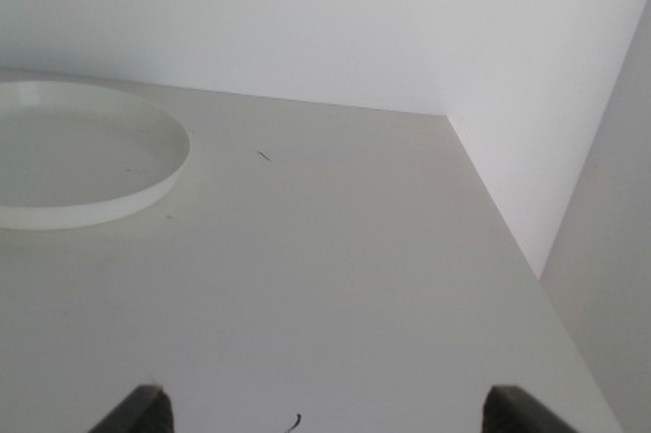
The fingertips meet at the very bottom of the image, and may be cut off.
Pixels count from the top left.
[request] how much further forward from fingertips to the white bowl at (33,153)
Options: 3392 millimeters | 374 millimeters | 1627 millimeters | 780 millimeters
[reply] 374 millimeters
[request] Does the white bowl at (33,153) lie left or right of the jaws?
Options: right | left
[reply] left
